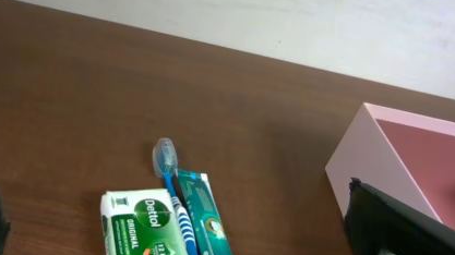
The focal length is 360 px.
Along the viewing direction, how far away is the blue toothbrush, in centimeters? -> 33.8 centimeters
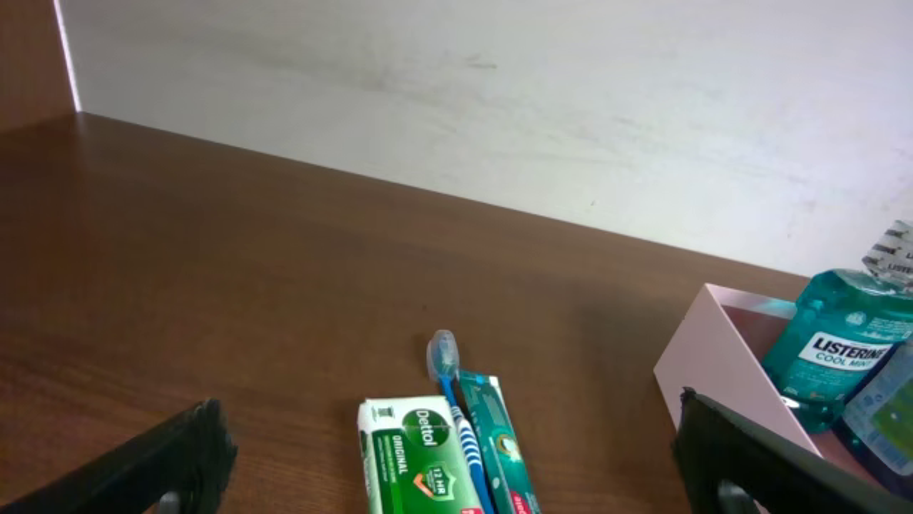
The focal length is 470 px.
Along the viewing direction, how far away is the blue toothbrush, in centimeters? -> 33.0 centimeters
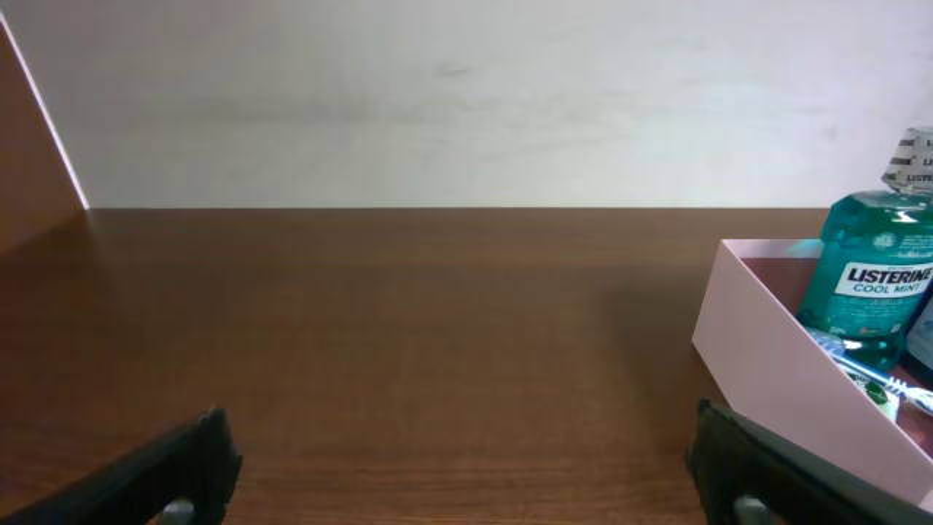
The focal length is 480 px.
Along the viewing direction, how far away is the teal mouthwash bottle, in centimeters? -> 29.8 centimeters
